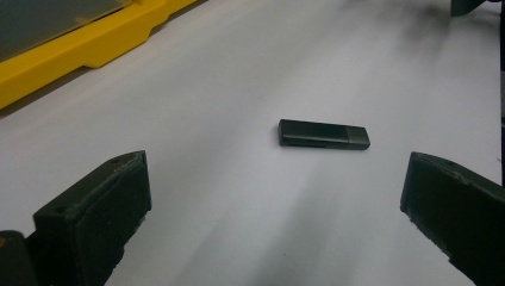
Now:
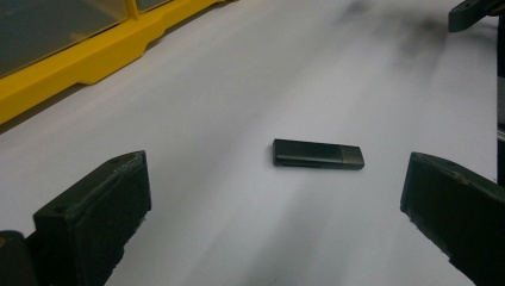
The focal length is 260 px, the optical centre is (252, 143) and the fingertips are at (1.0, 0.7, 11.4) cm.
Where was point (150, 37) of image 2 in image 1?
[154, 22]
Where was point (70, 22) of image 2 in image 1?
[75, 5]
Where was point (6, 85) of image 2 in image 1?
[11, 66]
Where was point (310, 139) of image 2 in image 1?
[316, 120]
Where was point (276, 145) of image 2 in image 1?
[282, 126]
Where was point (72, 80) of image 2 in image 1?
[77, 63]
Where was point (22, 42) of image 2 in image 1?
[27, 23]
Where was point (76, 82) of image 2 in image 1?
[82, 65]
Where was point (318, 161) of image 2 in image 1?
[324, 141]
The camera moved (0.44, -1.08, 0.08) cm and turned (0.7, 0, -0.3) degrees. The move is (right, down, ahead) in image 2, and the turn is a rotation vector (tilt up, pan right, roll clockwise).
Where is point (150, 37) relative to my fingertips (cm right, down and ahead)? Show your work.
In image 1: (154, 22)
Lens distortion: small
Without the rotation = (154, 22) rotated by (-0.7, 0, 0.3) degrees = (155, 25)
Shift in y = 25 - 37 = -12 px
Pixels from centre = 25 - 143 = -118 px
Depth = (focal length * move down - pixels from centre * move ahead) / shift = (260 * (-1.08) - (-118) * 0.08) / (-12) = (-280.8 - (-9.44)) / (-12) = -271.36 / (-12) = 22.6 cm
Right of the camera = (x - centre x) * depth / focal length = (150 - 252) * 22.6 / 260 = -8.9 cm
Down from the camera = (y - centre y) * depth / focal length = (37 - 143) * 22.6 / 260 = -9.2 cm
Offset = (right, down, depth) - fingertips = (-8.9, -9.2, 22.6) - (1.0, 0.7, 11.4) = (-9.9, -9.9, 11.2) cm
Between the fingers? no
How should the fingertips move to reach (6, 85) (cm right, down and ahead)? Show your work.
In image 1: (11, 66)
Lens distortion: small
Without the rotation = (11, 66) rotated by (-0.7, 0, 0.3) degrees = (12, 68)
Shift in y = 68 - 85 = -17 px
Pixels from centre = 68 - 143 = -75 px
Depth = (focal length * move down - pixels from centre * move ahead) / shift = (260 * (-1.08) - (-75) * 0.08) / (-17) = (-280.8 - (-6)) / (-17) = -274.8 / (-17) = 16.2 cm
Right of the camera ≈ -15.5 cm
Down from the camera ≈ -3.7 cm
Offset = (right, down, depth) - fingertips = (-15.5, -3.7, 16.2) - (1.0, 0.7, 11.4) = (-16.5, -4.4, 4.8) cm
Between the fingers? no
